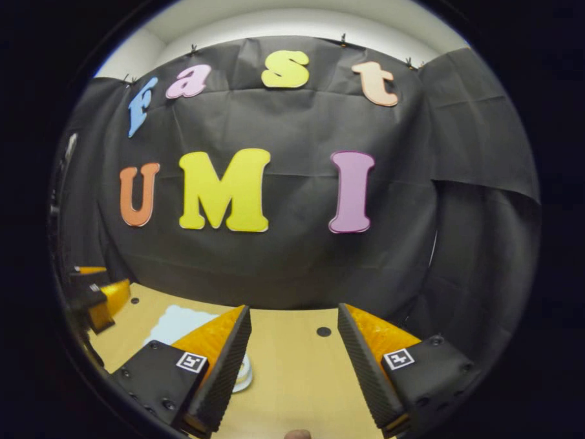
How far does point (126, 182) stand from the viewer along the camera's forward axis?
724mm

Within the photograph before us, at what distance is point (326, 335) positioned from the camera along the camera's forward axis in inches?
26.03

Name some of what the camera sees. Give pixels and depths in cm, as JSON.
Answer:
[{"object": "white placemat", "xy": [174, 323], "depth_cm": 61.9}]

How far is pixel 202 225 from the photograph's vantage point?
0.740 metres

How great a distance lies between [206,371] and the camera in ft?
0.210

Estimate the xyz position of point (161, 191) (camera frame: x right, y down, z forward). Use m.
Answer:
(-0.523, -0.141, 0.732)

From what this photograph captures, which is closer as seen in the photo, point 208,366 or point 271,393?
point 208,366

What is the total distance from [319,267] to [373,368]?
28.90 inches

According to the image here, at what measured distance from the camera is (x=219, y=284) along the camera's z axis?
0.782 m

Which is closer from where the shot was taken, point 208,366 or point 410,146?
point 208,366

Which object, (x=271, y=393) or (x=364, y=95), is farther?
(x=364, y=95)

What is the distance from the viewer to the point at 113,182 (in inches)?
28.44

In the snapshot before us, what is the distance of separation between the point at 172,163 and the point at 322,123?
22.98 inches

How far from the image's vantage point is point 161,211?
0.748 m

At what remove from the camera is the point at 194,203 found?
0.725 metres

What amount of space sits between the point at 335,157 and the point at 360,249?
15.76 inches

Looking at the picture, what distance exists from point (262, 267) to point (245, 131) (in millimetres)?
566

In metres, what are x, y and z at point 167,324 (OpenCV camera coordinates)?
(-0.482, 0.438, 0.608)
